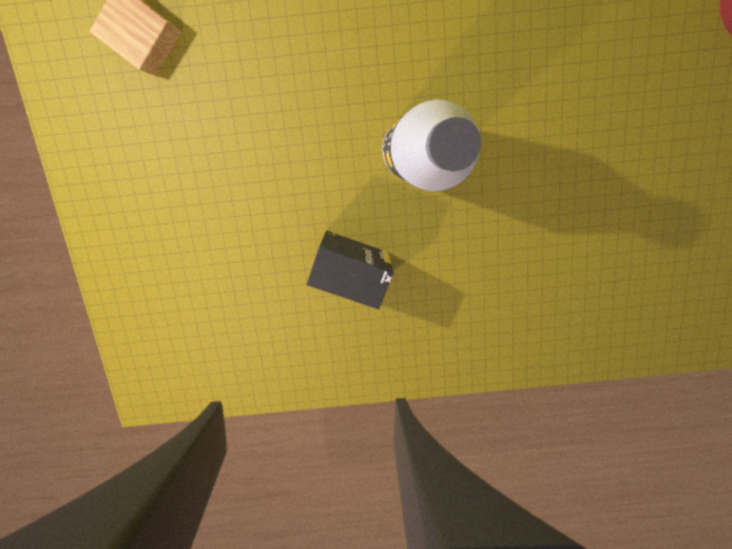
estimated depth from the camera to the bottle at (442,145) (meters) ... 0.239
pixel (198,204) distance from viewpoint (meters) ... 0.434
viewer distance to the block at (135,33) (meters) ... 0.362
